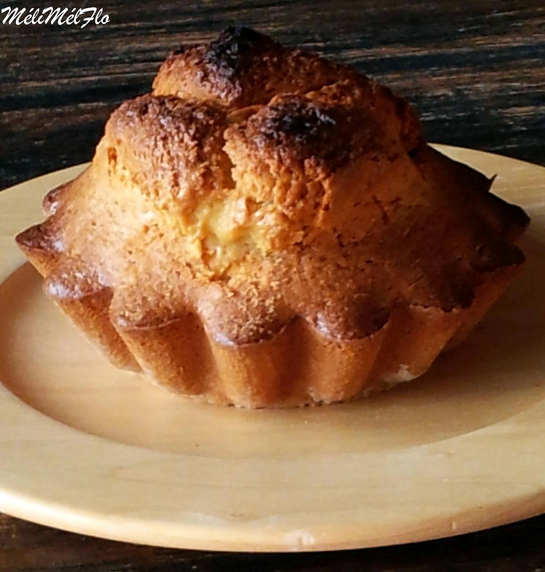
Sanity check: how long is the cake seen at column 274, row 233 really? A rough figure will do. about 0.17 m
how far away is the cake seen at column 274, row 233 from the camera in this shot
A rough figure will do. about 0.46 m
